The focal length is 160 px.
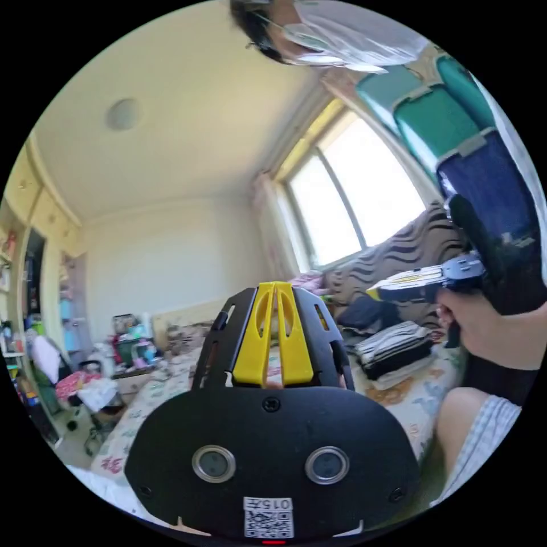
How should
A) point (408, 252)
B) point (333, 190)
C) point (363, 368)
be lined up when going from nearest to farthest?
point (363, 368)
point (408, 252)
point (333, 190)

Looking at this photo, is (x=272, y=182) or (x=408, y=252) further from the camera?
(x=272, y=182)

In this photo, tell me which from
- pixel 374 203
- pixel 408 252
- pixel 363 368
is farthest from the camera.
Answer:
pixel 374 203

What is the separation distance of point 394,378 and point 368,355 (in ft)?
0.543

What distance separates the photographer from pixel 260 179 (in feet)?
8.680

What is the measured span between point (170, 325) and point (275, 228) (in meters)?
2.256

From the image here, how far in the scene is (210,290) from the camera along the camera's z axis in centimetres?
261.3

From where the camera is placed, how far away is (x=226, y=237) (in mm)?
2929

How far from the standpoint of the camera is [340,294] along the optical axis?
1501mm

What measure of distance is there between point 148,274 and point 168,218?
1.135m

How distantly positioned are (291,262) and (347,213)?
41.80 inches

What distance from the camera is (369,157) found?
4.430 ft

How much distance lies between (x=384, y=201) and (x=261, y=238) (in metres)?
2.315

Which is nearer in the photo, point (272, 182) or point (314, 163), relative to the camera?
point (314, 163)

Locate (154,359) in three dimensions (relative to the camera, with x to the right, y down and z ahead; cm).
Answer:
(-163.7, 109.2, 159.6)

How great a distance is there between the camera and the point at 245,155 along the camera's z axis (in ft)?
7.313

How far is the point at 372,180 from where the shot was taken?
4.628 feet

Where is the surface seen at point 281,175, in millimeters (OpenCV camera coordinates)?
(70, -1851, 2560)

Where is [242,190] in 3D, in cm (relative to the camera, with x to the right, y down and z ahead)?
(-74.4, -186.0, 307.3)

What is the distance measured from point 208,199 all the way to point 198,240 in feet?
3.245

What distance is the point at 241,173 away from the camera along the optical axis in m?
2.615

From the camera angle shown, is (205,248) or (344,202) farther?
(205,248)

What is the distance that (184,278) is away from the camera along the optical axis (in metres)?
2.451
